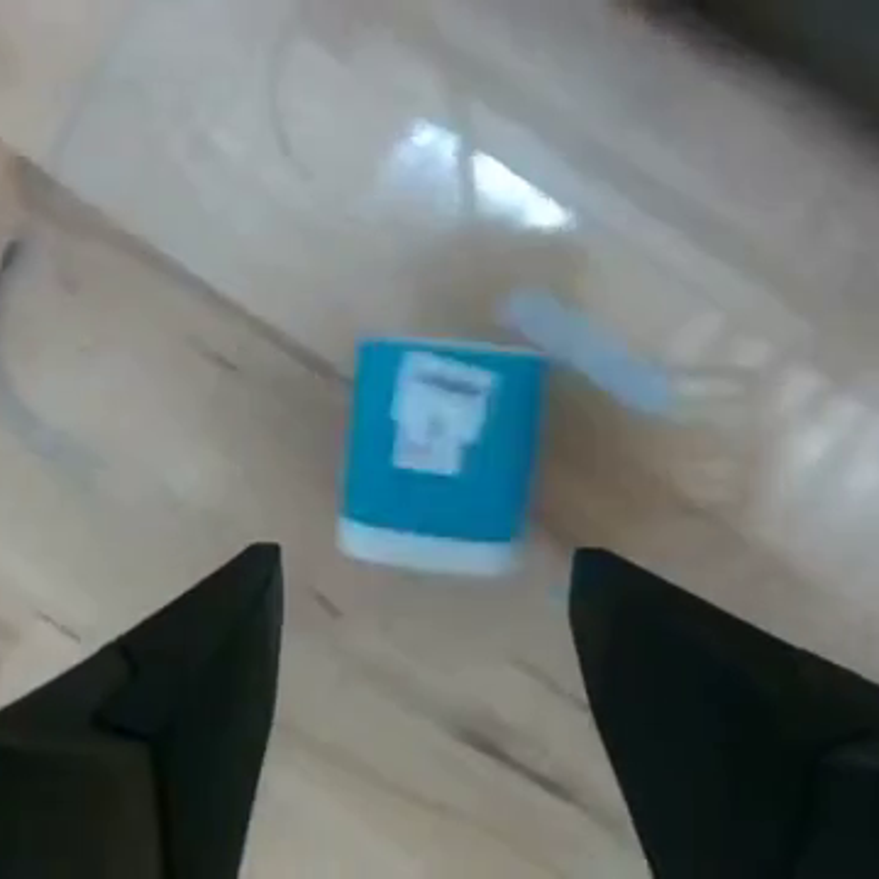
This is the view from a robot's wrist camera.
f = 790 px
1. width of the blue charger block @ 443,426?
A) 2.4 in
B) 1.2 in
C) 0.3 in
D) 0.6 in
B
